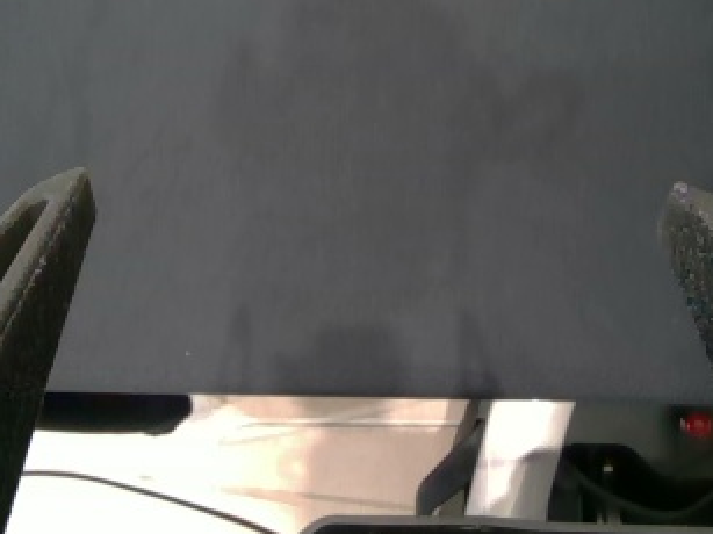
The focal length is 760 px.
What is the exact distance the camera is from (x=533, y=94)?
0.36m

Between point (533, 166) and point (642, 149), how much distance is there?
0.169ft

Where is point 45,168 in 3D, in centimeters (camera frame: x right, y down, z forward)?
(-15.3, -4.9, 36.0)

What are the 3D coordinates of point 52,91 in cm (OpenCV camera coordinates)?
(-15.1, -8.7, 36.0)

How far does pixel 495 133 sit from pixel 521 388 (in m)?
0.12

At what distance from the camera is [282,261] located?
35.9cm

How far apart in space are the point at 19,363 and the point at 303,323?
26.7 cm

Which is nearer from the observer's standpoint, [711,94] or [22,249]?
[22,249]

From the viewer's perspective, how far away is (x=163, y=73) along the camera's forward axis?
36.0cm

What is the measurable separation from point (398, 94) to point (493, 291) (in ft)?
0.34

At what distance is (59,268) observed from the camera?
106 mm

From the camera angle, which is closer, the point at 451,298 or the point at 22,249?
the point at 22,249

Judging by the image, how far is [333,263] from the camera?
359 millimetres

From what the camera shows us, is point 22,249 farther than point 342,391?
No

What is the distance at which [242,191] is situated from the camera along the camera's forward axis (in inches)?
14.16

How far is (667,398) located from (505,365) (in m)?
0.07

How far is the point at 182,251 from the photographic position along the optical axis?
359mm

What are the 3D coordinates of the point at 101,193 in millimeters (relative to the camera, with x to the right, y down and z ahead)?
(-125, -36, 360)

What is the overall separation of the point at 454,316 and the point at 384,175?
74mm

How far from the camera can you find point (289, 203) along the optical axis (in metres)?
0.36

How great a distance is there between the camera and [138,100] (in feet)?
1.18
